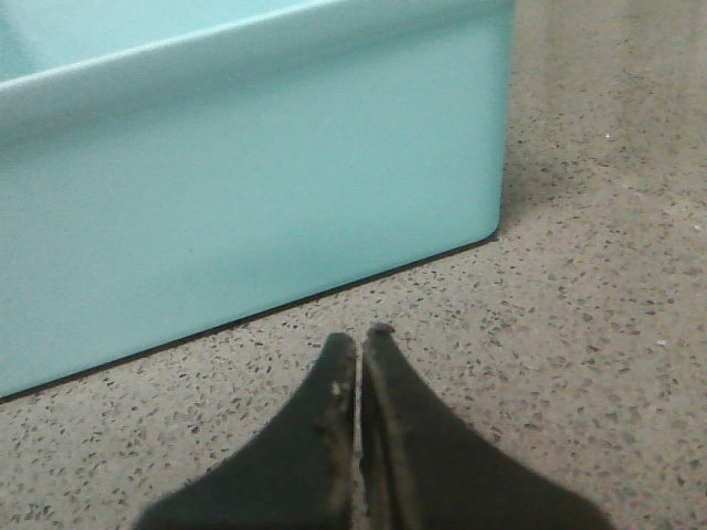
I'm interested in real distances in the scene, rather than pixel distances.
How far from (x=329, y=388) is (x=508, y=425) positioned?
0.08 m

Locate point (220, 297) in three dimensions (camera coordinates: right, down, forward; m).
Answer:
(-0.047, 0.019, 0.190)

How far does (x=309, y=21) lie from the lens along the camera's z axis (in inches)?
5.67

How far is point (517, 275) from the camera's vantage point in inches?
7.72

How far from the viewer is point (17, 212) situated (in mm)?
153

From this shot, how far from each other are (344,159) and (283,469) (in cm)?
12.1

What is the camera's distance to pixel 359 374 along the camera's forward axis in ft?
0.47

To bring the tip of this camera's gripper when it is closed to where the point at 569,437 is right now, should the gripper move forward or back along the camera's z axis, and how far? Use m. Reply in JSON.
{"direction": "forward", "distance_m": 0.028}

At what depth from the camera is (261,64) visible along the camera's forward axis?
14.7cm

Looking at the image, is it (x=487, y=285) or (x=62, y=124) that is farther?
(x=487, y=285)

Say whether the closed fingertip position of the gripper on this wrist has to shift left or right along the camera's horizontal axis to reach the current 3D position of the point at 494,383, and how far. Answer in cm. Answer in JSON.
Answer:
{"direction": "right", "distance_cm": 4.2}

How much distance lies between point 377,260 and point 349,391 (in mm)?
114

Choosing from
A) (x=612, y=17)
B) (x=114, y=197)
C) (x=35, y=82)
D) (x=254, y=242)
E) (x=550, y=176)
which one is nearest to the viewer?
(x=35, y=82)

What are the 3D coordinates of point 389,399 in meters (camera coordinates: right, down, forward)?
(0.005, 0.024, 0.083)

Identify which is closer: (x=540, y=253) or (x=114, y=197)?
(x=114, y=197)

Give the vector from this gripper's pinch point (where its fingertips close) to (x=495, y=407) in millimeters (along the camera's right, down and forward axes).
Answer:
(40, 14, 38)

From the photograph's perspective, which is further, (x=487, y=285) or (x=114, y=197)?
(x=487, y=285)

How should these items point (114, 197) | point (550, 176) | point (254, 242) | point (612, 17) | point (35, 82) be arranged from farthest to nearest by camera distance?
1. point (612, 17)
2. point (550, 176)
3. point (254, 242)
4. point (114, 197)
5. point (35, 82)

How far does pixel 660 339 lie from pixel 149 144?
158 mm

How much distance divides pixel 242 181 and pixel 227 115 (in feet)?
0.07

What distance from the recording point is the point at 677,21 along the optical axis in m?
0.37

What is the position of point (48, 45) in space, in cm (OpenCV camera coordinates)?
(-21.5, -13.8, 38.6)

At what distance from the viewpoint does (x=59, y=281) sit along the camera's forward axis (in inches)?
6.66

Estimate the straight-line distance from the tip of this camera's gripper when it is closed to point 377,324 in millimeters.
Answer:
73

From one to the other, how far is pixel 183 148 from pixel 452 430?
115 millimetres

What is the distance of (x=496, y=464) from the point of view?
0.211 ft

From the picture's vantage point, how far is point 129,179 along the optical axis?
156mm
